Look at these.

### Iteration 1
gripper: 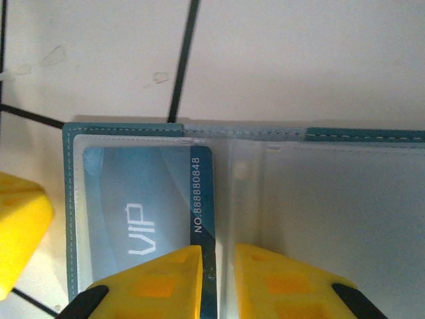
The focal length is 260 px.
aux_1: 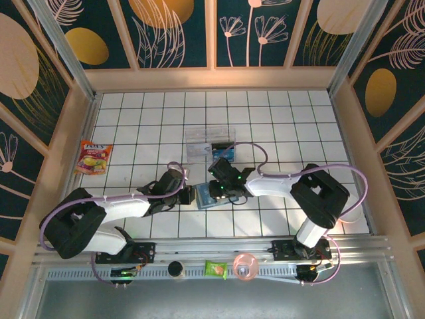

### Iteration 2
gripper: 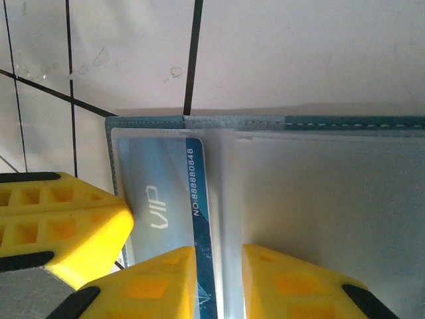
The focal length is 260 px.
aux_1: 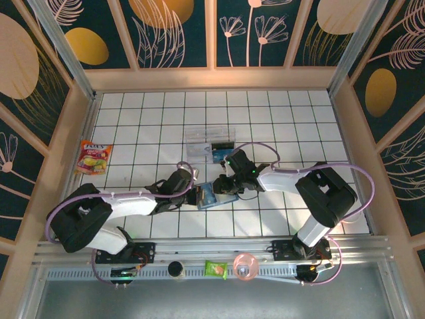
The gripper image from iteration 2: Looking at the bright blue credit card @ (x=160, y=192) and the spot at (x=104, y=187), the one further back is the spot at (x=104, y=187).
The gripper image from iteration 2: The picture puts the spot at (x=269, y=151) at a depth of 0.090 m.
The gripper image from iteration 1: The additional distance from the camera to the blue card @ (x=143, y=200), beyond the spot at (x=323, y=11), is 0.021 m.
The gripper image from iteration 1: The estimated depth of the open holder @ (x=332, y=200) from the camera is 0.084 m.
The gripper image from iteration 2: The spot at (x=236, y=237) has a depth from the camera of 0.103 m.
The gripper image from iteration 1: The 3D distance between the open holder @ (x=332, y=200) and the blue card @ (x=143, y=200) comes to 0.068 m.
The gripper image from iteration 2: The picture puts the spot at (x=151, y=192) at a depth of 0.120 m.
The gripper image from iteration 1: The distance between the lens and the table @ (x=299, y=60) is 0.084 m.
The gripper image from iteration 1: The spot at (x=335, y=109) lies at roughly 0.082 m from the camera.
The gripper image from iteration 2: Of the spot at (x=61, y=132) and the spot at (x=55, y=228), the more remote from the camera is the spot at (x=61, y=132).
